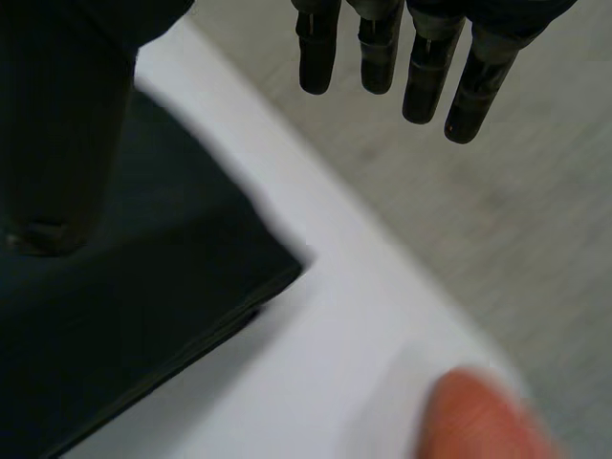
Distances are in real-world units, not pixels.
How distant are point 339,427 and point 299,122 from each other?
1.697 feet

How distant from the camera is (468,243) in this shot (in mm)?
601

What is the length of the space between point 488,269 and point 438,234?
93 millimetres

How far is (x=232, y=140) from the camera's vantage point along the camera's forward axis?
441 mm

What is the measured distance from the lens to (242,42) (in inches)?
26.31

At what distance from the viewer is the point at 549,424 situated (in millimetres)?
623

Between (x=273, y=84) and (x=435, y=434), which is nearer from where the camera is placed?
(x=435, y=434)

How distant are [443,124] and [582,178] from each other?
203 mm

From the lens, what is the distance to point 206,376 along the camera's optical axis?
0.709ft

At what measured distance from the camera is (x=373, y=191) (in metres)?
0.641

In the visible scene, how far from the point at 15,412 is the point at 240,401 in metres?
0.110

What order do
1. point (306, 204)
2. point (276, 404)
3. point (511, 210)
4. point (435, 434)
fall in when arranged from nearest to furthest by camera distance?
point (276, 404) < point (435, 434) < point (306, 204) < point (511, 210)

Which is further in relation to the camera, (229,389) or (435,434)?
(435,434)

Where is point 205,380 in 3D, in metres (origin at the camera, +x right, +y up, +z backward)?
(-0.056, -0.088, -0.214)

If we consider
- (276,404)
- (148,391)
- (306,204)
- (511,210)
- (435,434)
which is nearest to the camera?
(148,391)

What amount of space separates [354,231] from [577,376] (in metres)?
0.437

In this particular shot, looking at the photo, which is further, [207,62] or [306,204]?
[207,62]

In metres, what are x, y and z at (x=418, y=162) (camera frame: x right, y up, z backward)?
(0.184, 0.103, -0.600)

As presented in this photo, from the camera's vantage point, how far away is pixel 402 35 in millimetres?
562

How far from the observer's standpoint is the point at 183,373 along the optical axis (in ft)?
0.682

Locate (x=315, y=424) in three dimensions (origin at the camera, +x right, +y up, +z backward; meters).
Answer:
(0.008, -0.128, -0.243)

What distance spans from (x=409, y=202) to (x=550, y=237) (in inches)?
8.24

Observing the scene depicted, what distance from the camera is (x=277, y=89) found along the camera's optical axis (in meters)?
0.664
